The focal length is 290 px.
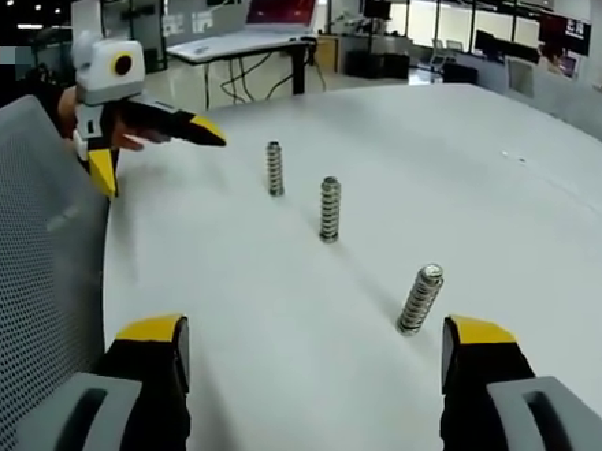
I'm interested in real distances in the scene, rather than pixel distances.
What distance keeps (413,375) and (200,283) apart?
0.166 metres

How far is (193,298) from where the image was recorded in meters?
0.203

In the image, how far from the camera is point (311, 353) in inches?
6.64

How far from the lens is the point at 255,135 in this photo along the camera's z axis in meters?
0.454

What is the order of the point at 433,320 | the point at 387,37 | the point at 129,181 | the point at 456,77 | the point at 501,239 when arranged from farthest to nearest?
the point at 387,37 > the point at 456,77 > the point at 129,181 > the point at 501,239 > the point at 433,320

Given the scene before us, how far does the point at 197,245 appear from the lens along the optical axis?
25.0 centimetres

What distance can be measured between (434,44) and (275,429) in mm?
5711

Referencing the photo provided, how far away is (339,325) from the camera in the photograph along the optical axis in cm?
18.4

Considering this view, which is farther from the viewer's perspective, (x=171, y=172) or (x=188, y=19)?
(x=188, y=19)

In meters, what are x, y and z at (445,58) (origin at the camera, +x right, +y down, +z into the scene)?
(2.508, -2.832, 3.932)

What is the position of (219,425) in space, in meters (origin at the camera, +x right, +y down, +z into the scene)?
(-0.045, 0.114, 0.129)

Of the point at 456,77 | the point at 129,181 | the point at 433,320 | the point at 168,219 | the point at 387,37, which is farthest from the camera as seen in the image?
the point at 387,37

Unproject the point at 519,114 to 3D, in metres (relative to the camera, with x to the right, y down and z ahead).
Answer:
(0.660, -0.317, 0.642)

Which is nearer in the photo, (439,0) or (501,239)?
(501,239)

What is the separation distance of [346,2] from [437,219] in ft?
21.215

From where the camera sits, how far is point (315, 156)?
0.385m

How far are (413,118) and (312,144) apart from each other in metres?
0.254

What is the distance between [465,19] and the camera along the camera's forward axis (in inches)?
143.25

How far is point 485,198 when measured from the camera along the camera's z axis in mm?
296

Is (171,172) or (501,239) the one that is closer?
(501,239)

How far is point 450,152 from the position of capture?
0.397m

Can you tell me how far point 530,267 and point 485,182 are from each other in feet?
0.519

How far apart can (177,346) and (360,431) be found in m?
0.114
